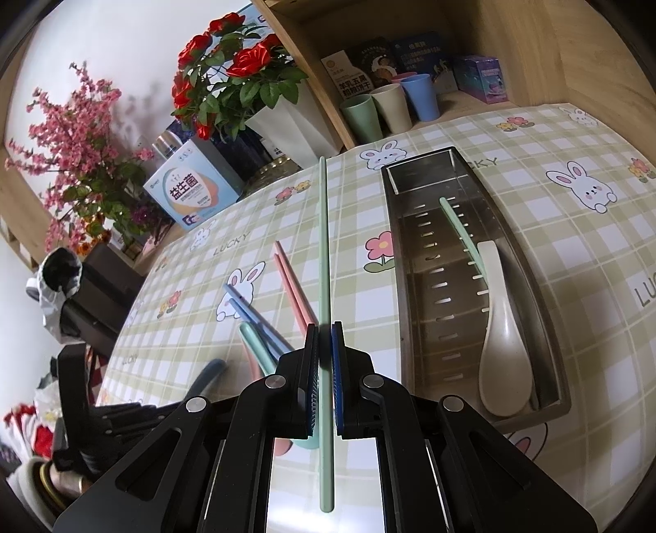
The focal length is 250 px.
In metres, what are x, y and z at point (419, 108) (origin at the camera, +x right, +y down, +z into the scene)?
(0.210, -0.358, 0.440)

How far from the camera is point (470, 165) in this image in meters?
0.272

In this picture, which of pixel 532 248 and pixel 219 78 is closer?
pixel 532 248

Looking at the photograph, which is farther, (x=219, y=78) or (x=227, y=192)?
(x=227, y=192)

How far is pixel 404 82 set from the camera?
401 mm

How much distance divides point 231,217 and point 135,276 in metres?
0.610

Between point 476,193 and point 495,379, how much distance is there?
16.8 centimetres

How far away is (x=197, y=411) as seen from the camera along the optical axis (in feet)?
0.205

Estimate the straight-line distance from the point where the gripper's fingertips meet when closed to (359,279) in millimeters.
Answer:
128

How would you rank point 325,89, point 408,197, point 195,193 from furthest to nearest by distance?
point 195,193 → point 325,89 → point 408,197

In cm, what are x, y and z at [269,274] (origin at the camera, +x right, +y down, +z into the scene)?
(-7.0, 0.2, 32.7)

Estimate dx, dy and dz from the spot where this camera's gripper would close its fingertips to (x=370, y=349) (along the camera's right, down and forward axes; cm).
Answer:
(3.7, 2.6, 6.6)

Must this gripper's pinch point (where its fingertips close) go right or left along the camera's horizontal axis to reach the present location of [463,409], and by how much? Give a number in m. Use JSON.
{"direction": "right", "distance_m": 0.042}

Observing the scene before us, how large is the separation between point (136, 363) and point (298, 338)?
391mm

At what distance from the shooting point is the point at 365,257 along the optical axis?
26.3 centimetres

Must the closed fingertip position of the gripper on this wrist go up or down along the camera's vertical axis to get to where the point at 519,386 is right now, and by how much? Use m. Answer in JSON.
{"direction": "down", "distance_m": 0.032}

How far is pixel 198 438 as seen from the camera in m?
0.054

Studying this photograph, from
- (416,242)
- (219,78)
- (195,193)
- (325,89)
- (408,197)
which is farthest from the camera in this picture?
(195,193)

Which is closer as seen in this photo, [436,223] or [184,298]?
[436,223]

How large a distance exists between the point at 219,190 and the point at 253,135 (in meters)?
0.215

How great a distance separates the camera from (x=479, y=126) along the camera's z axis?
321 millimetres

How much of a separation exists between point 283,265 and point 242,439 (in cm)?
27.1

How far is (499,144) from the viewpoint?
27.0cm

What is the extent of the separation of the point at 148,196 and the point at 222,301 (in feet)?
2.972

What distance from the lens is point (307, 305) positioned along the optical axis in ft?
0.850

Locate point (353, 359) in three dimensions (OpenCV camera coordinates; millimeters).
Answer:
(12, 33, 94)

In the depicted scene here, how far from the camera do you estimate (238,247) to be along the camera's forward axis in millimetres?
426
